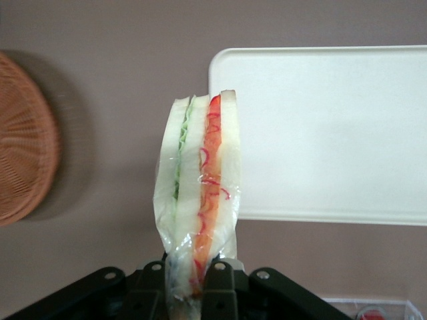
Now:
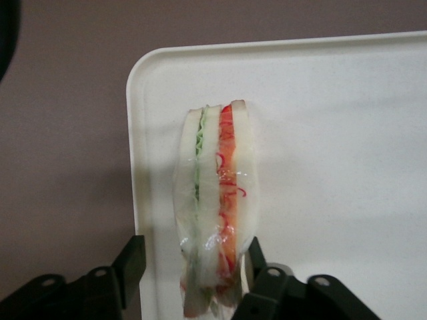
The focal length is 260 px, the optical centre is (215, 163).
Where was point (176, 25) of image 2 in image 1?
[238, 34]
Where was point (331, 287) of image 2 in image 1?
on the gripper
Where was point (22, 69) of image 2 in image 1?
[147, 54]
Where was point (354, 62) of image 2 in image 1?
[332, 59]
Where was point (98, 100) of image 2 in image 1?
[190, 74]
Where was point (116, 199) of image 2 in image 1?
hidden
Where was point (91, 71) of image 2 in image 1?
[187, 57]
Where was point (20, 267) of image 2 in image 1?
[137, 169]
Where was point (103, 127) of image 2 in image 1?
[192, 89]
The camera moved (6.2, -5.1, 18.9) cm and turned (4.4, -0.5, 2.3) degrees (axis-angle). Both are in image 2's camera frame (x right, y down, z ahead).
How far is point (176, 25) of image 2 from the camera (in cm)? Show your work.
Same point in image 1: (238, 34)
Lens distortion: small
Without the rotation = (238, 34) rotated by (-4.4, 0.5, -2.3) degrees = (235, 57)
Disparity in x = 235 - 176 = 59 px
Pixels from centre = 235 - 215 = 20 px
Depth = (focal length * move right - pixels from centre * move ahead) / disparity = (260 * 6.2 - 20 * 18.9) / 59 = (1612 - 378) / 59 = 1234 / 59 = 20.9 cm
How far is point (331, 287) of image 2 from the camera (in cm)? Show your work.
Same point in image 1: it moves with the camera, so can't triangulate
Estimated depth ~ 10.0 cm
